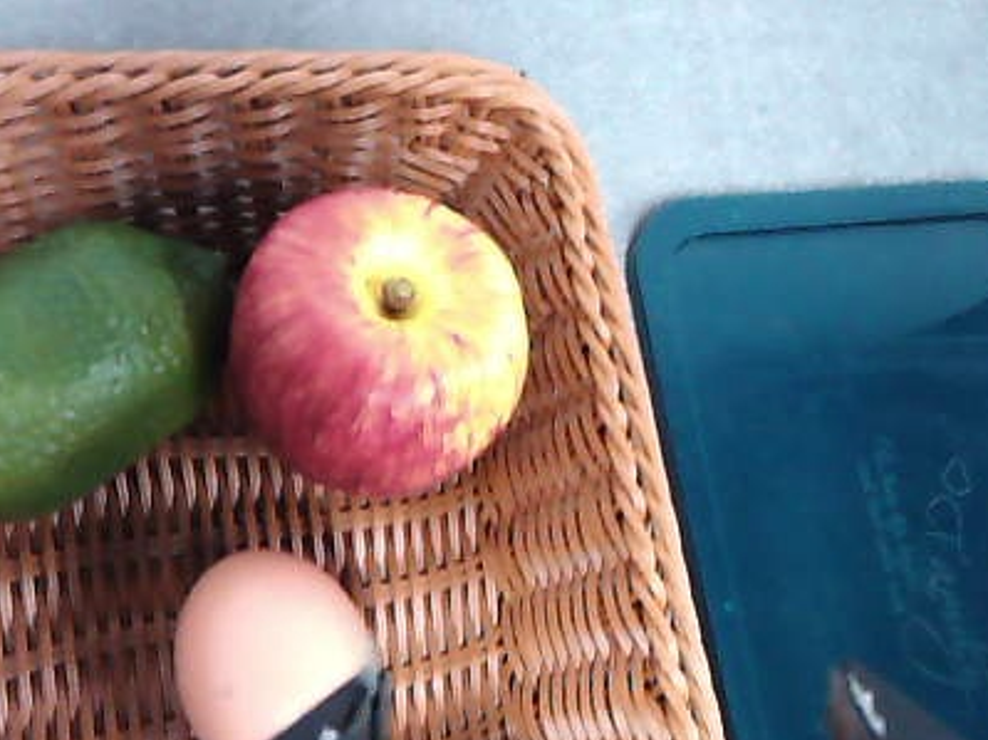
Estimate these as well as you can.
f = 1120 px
Question: Claim one: the egg at <273, 637> sits left of the green fruit at <75, 352>. Claim two: the egg at <273, 637> sits right of the green fruit at <75, 352>. Which claim is true, the first claim or the second claim?
Answer: the second claim

Question: Turn the image upside down: which of the green fruit at <75, 352> or the egg at <273, 637> would now appear lower?
Answer: the green fruit

Question: To set a block down between the green fruit at <75, 352> and the egg at <273, 637> in the image, which side of the green fruit at <75, 352> should it go on, left or right?
Answer: right

